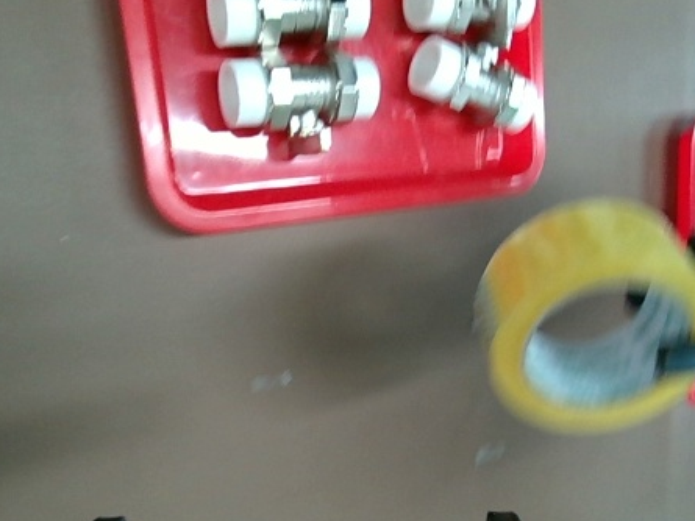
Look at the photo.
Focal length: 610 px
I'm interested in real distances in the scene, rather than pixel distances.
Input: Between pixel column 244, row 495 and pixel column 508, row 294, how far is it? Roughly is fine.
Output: 10 inches.
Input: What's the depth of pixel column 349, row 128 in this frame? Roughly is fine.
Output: 18 inches.
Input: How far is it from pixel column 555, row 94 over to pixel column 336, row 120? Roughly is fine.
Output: 10 inches.
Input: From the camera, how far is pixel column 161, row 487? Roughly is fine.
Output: 16 inches.
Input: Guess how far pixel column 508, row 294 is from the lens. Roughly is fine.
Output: 12 inches.
